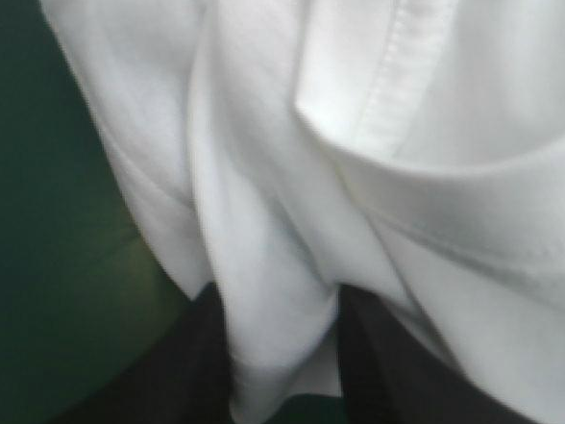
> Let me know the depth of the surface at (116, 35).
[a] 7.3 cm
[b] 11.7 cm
b
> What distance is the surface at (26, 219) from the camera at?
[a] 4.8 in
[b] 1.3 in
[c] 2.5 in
a
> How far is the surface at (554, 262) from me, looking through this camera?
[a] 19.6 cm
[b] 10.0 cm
b
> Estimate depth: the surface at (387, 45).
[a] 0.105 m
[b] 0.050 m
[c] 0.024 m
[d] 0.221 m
a
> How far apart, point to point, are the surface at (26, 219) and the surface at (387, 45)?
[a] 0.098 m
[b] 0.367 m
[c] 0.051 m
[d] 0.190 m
a
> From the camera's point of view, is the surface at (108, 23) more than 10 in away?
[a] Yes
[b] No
b
